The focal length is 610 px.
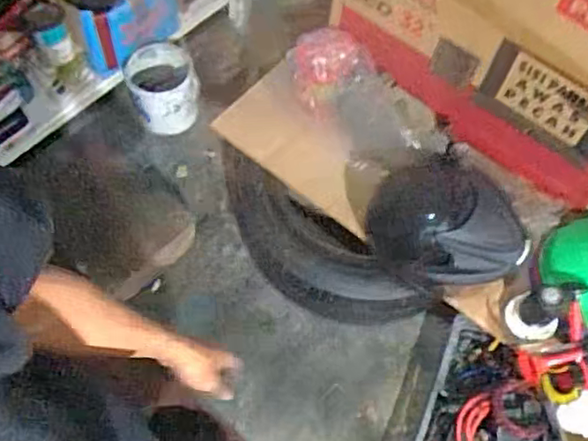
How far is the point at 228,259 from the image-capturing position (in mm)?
1576

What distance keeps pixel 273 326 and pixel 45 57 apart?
0.873 metres

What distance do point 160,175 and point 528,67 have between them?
97.3 centimetres

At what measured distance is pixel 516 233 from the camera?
1185 mm

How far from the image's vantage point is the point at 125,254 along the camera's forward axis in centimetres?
152.6

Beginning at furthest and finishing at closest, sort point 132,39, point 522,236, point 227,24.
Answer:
point 227,24
point 132,39
point 522,236

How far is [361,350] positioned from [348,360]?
4.1 centimetres

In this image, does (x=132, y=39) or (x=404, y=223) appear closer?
(x=404, y=223)

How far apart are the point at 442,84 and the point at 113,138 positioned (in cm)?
87.4

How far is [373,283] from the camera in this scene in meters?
1.334

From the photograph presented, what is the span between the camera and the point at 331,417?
4.728 ft

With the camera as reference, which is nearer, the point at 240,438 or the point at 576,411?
the point at 576,411

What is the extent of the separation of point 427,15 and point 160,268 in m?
0.888

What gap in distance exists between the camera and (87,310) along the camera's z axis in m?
0.537

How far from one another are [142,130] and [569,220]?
3.611 feet

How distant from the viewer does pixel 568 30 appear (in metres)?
1.111

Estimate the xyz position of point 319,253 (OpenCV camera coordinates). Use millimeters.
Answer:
(62, 80, 1470)

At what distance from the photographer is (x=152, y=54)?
1.606 m

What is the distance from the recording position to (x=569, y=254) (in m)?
1.293

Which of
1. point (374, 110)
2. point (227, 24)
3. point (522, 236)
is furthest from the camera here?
point (227, 24)

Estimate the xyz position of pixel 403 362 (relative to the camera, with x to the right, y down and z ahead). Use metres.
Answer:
(0.266, 0.344, 1.482)

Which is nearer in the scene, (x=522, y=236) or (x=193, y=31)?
(x=522, y=236)

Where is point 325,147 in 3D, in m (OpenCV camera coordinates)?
(0.077, -0.176, 1.471)
